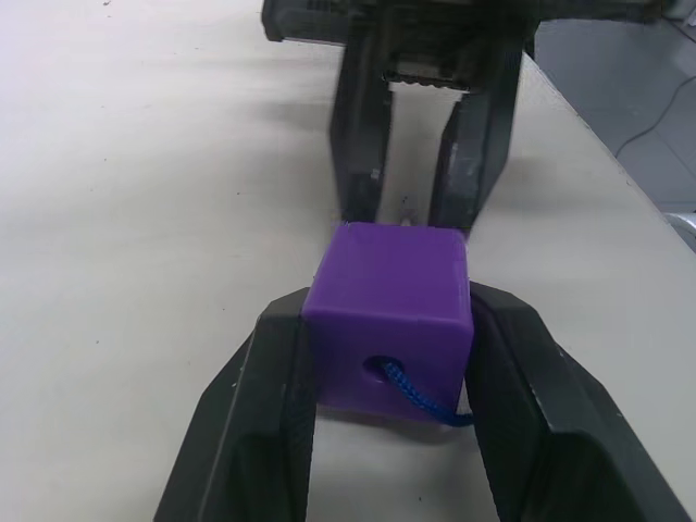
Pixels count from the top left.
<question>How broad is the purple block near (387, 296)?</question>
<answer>3 centimetres</answer>
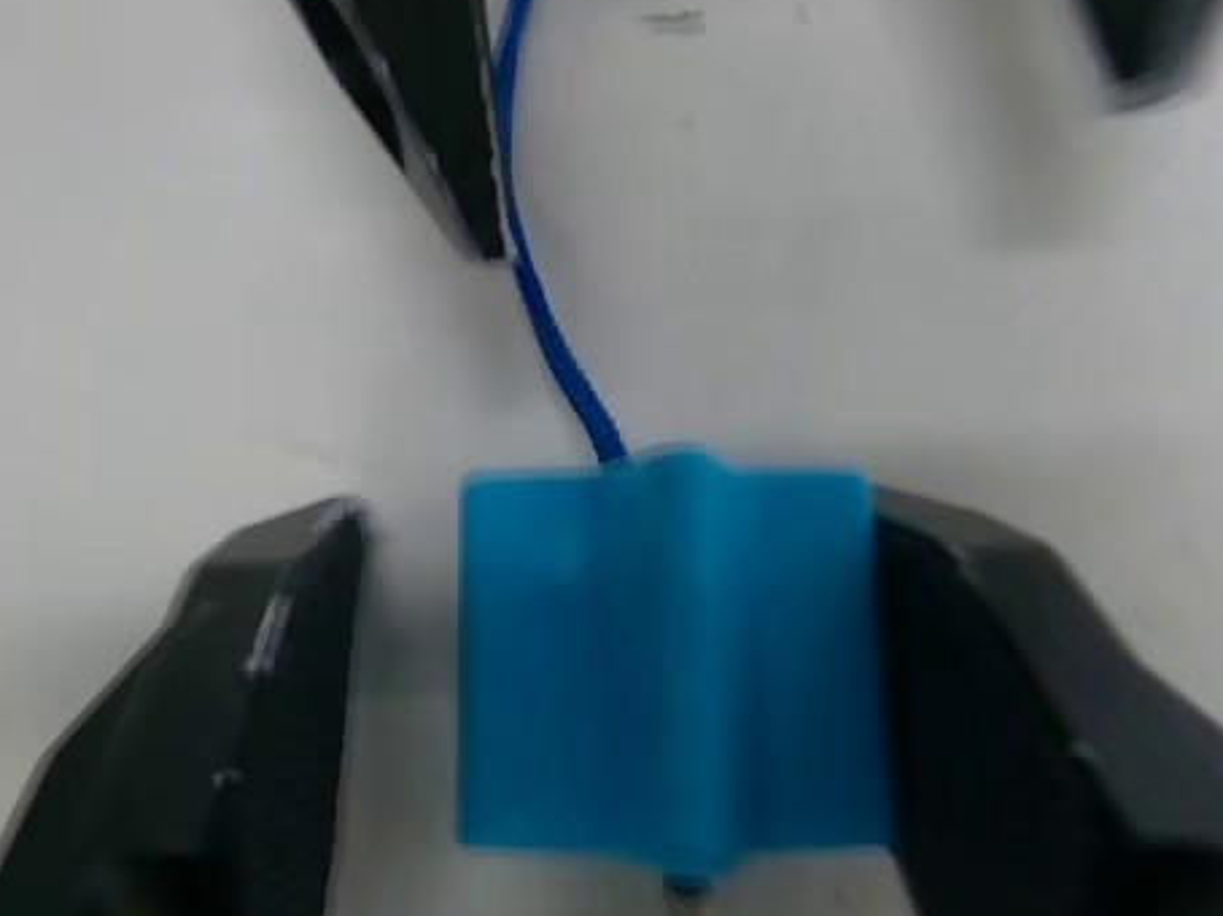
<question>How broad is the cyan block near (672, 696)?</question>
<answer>3 centimetres</answer>
